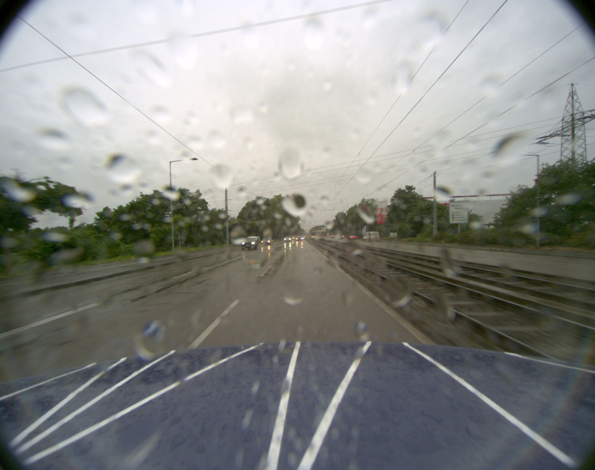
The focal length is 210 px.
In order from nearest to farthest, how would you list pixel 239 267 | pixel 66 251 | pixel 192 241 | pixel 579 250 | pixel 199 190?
pixel 239 267 < pixel 66 251 < pixel 579 250 < pixel 192 241 < pixel 199 190

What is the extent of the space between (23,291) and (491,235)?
35972 millimetres

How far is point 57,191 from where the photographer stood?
935cm

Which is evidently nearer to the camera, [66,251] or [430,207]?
[66,251]

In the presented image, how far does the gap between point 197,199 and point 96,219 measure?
459 inches

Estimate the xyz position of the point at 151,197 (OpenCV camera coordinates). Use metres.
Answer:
(-18.03, -4.93, 25.66)

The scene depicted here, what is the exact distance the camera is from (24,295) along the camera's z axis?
623cm

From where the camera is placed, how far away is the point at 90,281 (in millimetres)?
8184

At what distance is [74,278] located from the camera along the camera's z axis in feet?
28.1

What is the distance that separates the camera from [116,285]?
782cm

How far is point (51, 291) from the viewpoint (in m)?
6.83

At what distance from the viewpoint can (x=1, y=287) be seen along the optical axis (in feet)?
23.1

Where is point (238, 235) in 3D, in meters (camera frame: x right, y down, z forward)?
(-12.28, -0.39, 42.79)

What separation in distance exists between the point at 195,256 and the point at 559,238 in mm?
35733

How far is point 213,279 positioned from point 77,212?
8.99 metres

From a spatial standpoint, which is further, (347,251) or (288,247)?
(288,247)

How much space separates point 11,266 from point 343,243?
36.5 m

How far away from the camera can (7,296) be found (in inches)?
244

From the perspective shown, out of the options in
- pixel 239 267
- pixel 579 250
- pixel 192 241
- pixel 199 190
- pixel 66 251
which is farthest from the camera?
pixel 199 190

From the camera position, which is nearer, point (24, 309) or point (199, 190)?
point (24, 309)

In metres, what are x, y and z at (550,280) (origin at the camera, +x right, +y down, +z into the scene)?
(8.39, 1.45, 6.97)

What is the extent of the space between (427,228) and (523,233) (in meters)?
16.5

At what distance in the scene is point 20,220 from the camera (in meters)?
8.92
